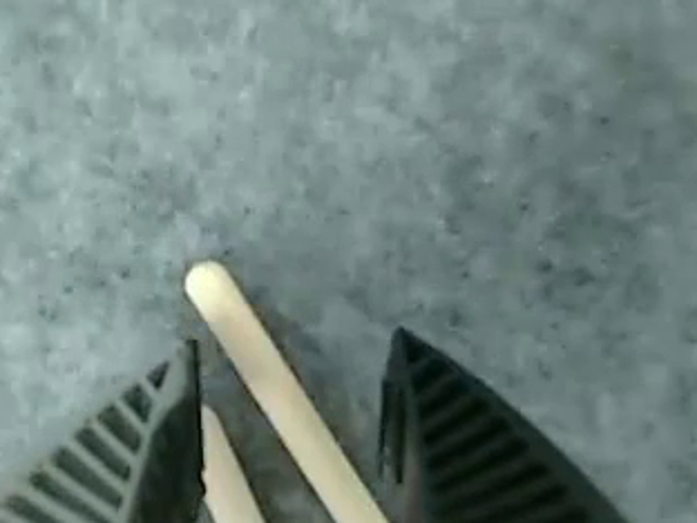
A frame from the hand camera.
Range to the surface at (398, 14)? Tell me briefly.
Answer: I'd estimate 5.3 inches.
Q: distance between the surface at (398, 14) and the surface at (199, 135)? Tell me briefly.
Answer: They're about 1.2 inches apart.
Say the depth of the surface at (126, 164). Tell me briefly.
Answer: It's roughly 5.1 inches from the lens.
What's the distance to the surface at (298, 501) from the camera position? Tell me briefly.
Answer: Roughly 5.4 inches.
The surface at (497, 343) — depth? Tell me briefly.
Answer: Roughly 5.4 inches.
